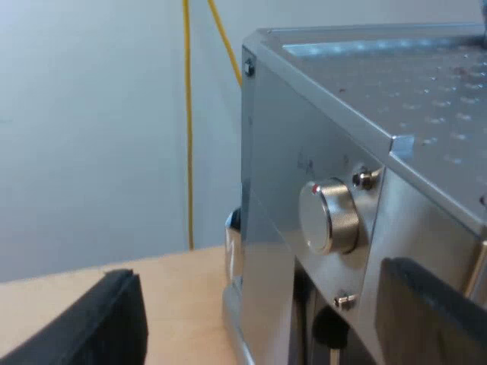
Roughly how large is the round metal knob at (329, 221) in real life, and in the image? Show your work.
True size: about 3.4 cm
Opposite edges: (329, 182), (329, 252)
Apparent size = 252 - 182 = 70 px
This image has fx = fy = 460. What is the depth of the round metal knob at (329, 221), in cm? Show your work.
Depth = focal length * true size / apparent size = 460 * 3.4 / 70 = 22.3 cm
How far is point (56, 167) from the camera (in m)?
0.99
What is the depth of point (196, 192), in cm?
113.1
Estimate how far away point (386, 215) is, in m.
0.20
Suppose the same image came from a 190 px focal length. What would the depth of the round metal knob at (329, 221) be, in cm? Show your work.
Depth = focal length * true size / apparent size = 190 * 3.4 / 70 = 9.2 cm
